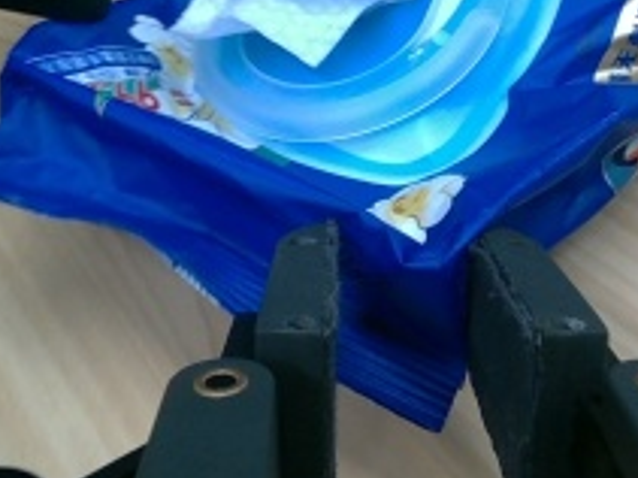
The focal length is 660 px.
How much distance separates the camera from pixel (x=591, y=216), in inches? Somewhere near 5.4 inches.
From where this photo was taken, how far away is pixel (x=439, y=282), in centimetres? About 9.4 centimetres.
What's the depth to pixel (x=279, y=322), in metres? Estimated at 0.074 metres.
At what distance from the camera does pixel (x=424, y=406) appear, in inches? Pixel (x=424, y=406) sits about 3.8 inches away.
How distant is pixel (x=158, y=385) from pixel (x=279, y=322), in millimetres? I get 78 millimetres.
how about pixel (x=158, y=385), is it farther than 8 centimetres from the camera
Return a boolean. true
